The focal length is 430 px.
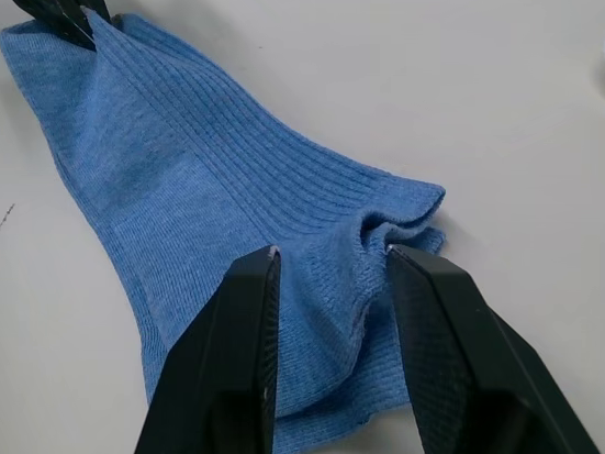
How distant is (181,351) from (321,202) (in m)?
0.09

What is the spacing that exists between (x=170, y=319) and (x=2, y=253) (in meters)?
0.09

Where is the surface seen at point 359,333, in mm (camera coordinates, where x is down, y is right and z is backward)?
(26, 14, -104)

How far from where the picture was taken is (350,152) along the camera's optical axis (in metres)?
0.17

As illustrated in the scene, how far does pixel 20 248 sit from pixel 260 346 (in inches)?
5.98

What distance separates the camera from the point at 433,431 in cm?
7.2

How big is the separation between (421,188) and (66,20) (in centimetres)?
16.7

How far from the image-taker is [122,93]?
16.9 centimetres

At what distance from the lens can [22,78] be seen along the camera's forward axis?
174 millimetres

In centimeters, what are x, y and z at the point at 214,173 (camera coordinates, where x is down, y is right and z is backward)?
(-2.0, -3.3, -16.0)

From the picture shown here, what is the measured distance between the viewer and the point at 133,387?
0.13m

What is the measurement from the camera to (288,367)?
111 millimetres

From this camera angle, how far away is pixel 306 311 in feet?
0.38

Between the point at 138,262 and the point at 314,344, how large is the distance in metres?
0.07

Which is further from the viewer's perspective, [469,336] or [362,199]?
[362,199]

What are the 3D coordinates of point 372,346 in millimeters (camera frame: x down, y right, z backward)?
(31, 18, -111)

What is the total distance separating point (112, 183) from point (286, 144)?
6.9cm

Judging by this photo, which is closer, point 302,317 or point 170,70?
point 302,317

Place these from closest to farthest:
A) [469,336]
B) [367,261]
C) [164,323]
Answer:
[469,336] < [367,261] < [164,323]

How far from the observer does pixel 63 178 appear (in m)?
0.17

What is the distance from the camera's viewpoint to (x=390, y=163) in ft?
0.54

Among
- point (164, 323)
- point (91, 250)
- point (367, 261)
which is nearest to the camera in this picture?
point (367, 261)

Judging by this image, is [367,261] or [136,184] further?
[136,184]
